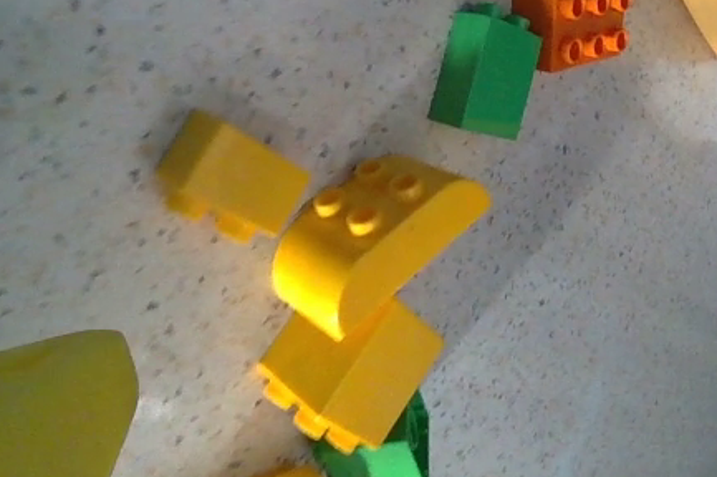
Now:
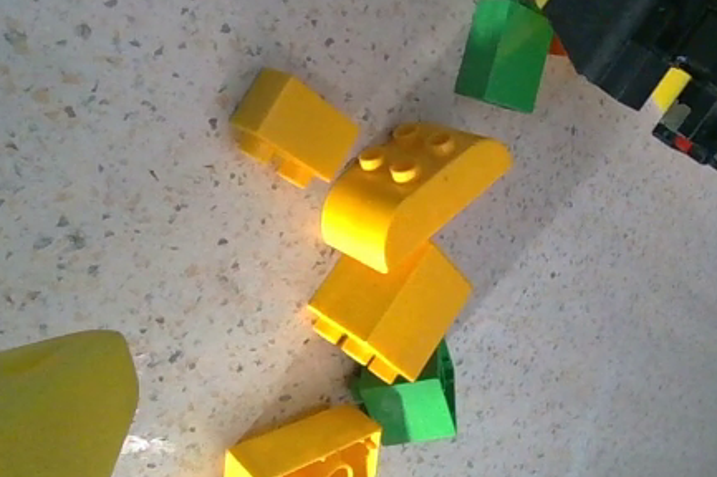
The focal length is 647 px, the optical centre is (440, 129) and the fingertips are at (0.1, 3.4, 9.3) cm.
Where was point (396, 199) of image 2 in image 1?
[353, 256]
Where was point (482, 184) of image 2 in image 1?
[454, 232]
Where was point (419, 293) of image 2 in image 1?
[380, 357]
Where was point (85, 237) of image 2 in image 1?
out of view
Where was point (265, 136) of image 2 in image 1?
[195, 193]
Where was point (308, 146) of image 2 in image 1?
[249, 199]
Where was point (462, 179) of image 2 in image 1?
[431, 228]
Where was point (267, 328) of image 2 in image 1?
[211, 394]
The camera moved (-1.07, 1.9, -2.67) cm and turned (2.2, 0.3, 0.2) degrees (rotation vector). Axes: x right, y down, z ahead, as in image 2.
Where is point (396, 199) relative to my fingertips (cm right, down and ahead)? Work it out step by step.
In image 1: (353, 256)
Lens distortion: small
With the camera's turn undone = (353, 256) rotated by (-2.2, -0.3, -0.2) degrees = (349, 282)
Disparity in y = 282 - 199 = 83 px
Pixels from centre = 282 - 129 = 153 px
Depth = (focal length × move down - pixels from centre × move ahead) / disparity = (647 × 1.9 - 153 × (-2.67)) / 83 = (1229.3 - (-408.51)) / 83 = 1637.81 / 83 = 19.7 cm
Right of the camera = (x - centre x) × depth / focal length = (396 - 440) × 19.7 / 647 = -1.3 cm
Down from the camera = (y - centre y) × depth / focal length = (199 - 129) × 19.7 / 647 = 2.1 cm
Offset = (right, down, depth) - fingertips = (-1.3, 2.1, 19.7) - (0.1, 3.4, 9.3) = (-1.4, -1.3, 10.4) cm
If I closed now, would that point be between the fingertips? no
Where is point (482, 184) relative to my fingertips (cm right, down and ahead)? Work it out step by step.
In image 1: (454, 232)
Lens distortion: small
With the camera's turn undone = (454, 232) rotated by (-2.2, -0.3, -0.2) degrees = (451, 258)
Disparity in y = 258 - 184 = 74 px
Pixels from centre = 258 - 129 = 129 px
Depth = (focal length × move down - pixels from centre × move ahead) / disparity = (647 × 1.9 - 129 × (-2.67)) / 74 = (1229.3 - (-344.43)) / 74 = 1573.73 / 74 = 21.3 cm
Right of the camera = (x - centre x) × depth / focal length = (482 - 440) × 21.3 / 647 = 1.4 cm
Down from the camera = (y - centre y) × depth / focal length = (184 - 129) × 21.3 / 647 = 1.8 cm
Offset = (right, down, depth) - fingertips = (1.4, 1.8, 21.3) - (0.1, 3.4, 9.3) = (1.3, -1.6, 12.0) cm
If I closed now, would that point be between the fingertips? no
